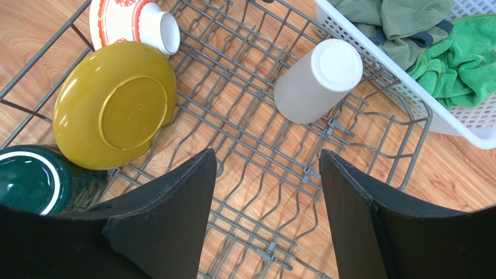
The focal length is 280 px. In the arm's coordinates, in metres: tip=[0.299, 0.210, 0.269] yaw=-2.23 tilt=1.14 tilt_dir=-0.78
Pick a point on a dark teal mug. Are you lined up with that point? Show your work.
Dark teal mug: at (48, 186)
Spot straight below the gripper: (226, 179)
Error right in the image ~ -0.174 m
Error up in the image ~ -0.014 m
Image right, in the arm's axes = (cos(yaw), sin(yaw)) = (cos(-2.23), sin(-2.23)) = (-0.612, -0.790)
Image up, in the arm's axes = (-sin(yaw), cos(yaw)) = (0.790, -0.612)
Move = error right * image right + error up * image up = -0.174 * (-0.612, -0.790) + (-0.014) * (0.790, -0.612) = (0.095, 0.146) m
Goal = tip + move = (0.299, 0.210) + (0.095, 0.146) = (0.394, 0.356) m
Length of the move = sqrt(0.095**2 + 0.146**2) = 0.174 m
Lined up (within 0.02 m)? 0.174 >= 0.02, so no
